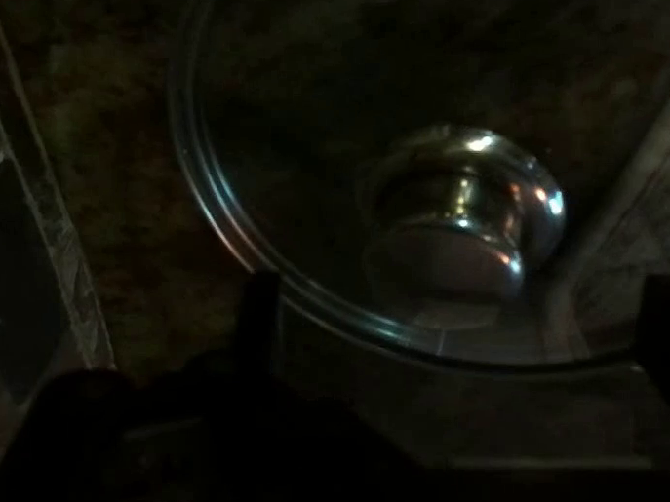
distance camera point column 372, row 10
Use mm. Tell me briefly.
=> It's roughly 200 mm from the lens.
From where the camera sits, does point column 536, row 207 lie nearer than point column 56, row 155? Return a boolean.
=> True
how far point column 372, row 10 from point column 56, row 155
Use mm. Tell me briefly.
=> It comes to 144 mm.
